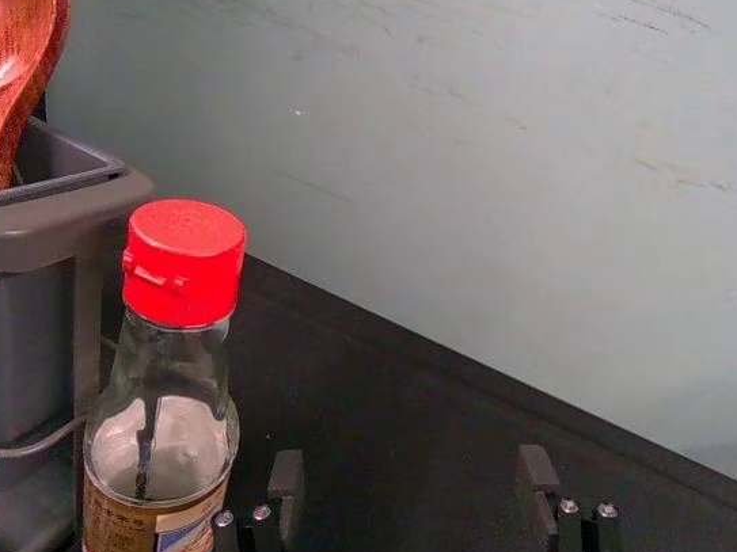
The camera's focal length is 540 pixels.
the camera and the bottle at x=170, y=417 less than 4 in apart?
no
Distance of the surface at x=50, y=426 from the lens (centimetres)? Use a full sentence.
From where the picture was taken, the surface at x=50, y=426 is about 19.0 cm away.
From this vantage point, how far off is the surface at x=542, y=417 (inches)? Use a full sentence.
The surface at x=542, y=417 lies at roughly 14.9 in from the camera.
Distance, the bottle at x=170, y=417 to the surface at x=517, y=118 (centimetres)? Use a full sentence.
The 3D distance between the bottle at x=170, y=417 and the surface at x=517, y=118 comes to 56.3 cm.
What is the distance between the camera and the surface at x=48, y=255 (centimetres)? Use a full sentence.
The surface at x=48, y=255 appears at a camera distance of 13.9 cm.
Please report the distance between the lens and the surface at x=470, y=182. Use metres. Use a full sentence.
Seen from the camera, the surface at x=470, y=182 lies at a depth of 0.667 m.
